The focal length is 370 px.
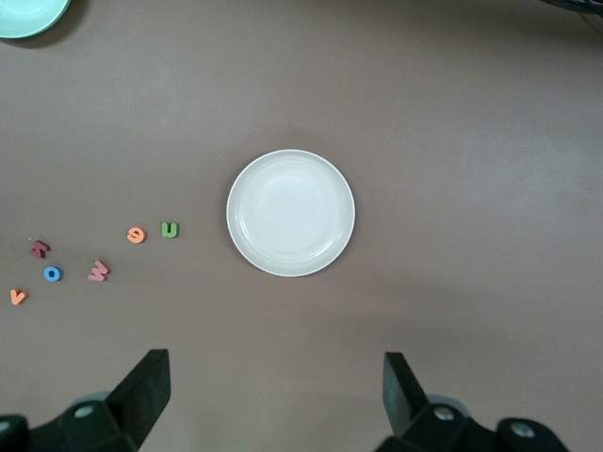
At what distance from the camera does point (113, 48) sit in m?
0.551

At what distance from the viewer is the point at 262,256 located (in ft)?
1.931

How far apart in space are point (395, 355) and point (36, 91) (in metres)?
0.666

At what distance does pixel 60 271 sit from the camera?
23.41 inches

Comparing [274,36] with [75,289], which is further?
[75,289]

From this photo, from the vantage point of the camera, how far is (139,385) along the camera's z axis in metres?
0.122

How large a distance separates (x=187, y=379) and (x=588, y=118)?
79.1 centimetres

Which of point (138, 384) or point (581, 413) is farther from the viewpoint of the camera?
point (581, 413)

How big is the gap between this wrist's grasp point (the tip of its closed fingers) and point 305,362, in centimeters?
49.4

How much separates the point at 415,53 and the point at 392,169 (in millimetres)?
179

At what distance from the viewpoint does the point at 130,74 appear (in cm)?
55.6

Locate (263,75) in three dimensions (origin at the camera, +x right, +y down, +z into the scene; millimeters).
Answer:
(-62, -234, 560)

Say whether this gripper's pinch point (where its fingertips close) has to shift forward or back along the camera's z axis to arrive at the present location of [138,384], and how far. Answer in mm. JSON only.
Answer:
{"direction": "back", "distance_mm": 42}

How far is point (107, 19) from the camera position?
1.787ft

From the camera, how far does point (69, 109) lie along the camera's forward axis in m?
0.562

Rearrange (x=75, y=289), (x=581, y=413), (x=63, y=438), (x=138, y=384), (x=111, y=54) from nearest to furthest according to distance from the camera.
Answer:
1. (x=63, y=438)
2. (x=138, y=384)
3. (x=111, y=54)
4. (x=75, y=289)
5. (x=581, y=413)

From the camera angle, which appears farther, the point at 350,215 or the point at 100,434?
the point at 350,215

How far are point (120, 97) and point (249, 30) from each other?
224mm

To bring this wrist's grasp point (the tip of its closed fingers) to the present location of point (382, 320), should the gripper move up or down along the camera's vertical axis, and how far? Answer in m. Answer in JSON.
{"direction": "down", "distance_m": 0.098}

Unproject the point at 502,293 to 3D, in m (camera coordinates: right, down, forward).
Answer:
(0.337, 0.112, 0.614)

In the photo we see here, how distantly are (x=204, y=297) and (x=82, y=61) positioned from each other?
16.26 inches

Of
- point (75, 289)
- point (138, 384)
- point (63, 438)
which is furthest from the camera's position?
point (75, 289)

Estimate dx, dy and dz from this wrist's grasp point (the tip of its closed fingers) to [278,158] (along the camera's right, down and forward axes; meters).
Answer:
(-0.028, -0.166, 0.399)

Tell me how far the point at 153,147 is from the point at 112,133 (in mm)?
66

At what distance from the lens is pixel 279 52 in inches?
21.85

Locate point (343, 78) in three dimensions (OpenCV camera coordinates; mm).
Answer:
(61, -230, 562)

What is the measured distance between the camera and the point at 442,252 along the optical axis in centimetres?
60.3
